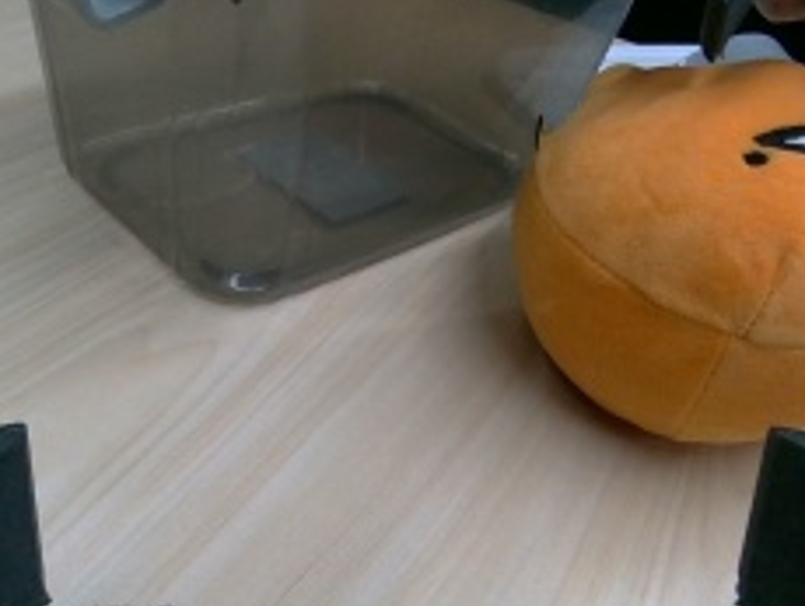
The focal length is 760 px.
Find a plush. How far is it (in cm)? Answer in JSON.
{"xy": [740, 218], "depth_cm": 18.4}
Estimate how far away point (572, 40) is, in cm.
28.9
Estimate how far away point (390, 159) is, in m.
0.262
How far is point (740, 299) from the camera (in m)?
0.186
